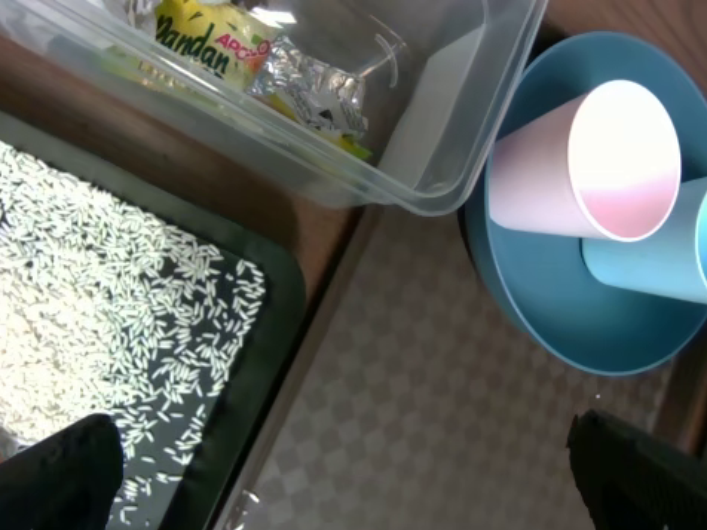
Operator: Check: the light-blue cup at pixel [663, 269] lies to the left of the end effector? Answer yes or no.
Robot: No
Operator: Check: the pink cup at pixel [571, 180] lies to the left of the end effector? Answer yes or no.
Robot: No
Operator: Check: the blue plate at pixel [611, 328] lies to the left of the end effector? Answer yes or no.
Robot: No
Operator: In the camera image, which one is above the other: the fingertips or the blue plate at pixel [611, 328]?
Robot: The blue plate at pixel [611, 328]
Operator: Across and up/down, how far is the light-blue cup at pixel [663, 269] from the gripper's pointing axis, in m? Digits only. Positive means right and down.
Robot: [0.180, 0.047]
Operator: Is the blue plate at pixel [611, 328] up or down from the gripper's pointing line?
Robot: down
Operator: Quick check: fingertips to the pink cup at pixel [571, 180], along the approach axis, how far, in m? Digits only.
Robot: 0.149
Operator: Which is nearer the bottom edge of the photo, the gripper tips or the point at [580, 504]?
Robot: The point at [580, 504]
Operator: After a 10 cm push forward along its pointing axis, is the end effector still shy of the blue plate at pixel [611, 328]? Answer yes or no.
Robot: Yes
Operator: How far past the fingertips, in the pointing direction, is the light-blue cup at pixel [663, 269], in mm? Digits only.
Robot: 171
